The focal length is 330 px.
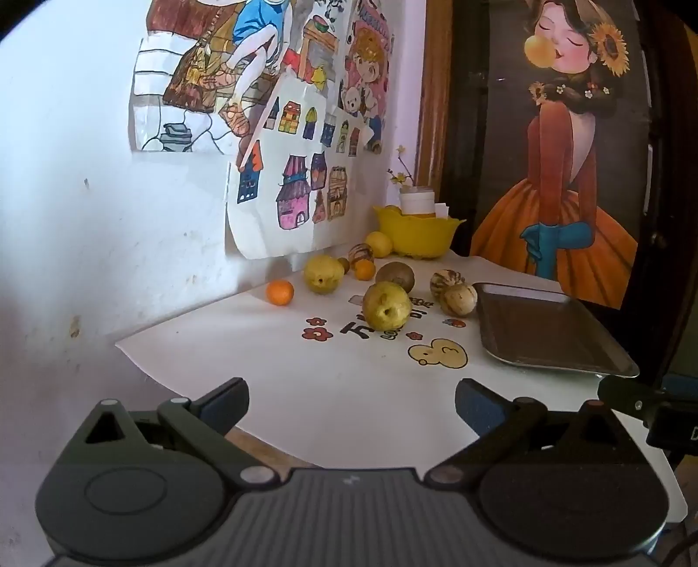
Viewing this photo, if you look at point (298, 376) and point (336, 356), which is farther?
point (336, 356)

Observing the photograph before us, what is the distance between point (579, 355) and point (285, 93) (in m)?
0.51

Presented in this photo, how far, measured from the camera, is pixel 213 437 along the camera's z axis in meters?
0.07

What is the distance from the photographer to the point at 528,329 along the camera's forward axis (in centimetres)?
40.0

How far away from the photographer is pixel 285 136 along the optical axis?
39.9 cm

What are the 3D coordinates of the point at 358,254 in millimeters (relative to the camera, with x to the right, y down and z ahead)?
(12, -84, 565)

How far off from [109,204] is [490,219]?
3.326 feet

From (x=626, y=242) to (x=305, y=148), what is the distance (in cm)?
103.0

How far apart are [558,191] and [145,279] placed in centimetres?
107.8

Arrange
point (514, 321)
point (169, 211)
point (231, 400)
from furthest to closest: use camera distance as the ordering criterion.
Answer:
1. point (514, 321)
2. point (169, 211)
3. point (231, 400)

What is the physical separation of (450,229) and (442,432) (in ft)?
1.86

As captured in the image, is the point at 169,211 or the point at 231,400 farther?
the point at 169,211

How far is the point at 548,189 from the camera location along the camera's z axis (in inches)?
33.30

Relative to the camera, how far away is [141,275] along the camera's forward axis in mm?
265

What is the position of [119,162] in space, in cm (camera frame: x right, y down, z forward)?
(-20.1, -12.2, 20.8)

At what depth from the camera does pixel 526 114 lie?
0.80 meters

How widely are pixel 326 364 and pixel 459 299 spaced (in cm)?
20.9

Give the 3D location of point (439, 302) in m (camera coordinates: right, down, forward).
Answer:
(0.128, 0.000, 0.462)

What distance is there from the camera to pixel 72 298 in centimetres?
19.7

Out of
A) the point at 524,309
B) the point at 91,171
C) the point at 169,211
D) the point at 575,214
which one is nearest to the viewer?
the point at 91,171

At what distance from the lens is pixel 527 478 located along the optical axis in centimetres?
5.2

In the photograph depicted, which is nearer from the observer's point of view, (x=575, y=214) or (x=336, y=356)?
(x=336, y=356)

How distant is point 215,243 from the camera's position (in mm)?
351
